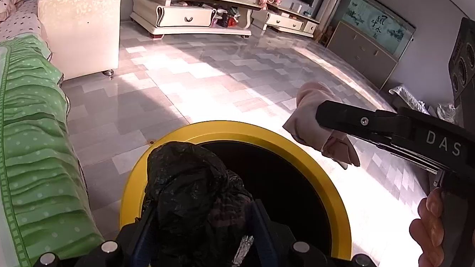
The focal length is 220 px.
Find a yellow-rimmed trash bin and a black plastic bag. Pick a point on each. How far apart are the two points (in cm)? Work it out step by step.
Yellow-rimmed trash bin: at (298, 195), depth ~ 30.0 cm
Black plastic bag: at (202, 200), depth ~ 11.1 cm
Offset in the image plane ~ 14.6 cm
Depth offset = 30.0 - 11.1 = 18.9 cm
Distance = sqrt(offset in the image plane**2 + depth offset**2) = sqrt(14.6**2 + 18.9**2) = 23.9 cm
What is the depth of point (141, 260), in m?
0.08
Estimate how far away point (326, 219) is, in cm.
25.0
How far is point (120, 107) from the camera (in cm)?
106.3
